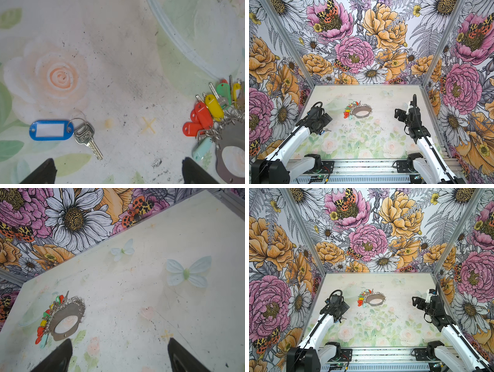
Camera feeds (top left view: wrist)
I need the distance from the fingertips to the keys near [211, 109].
215 millimeters
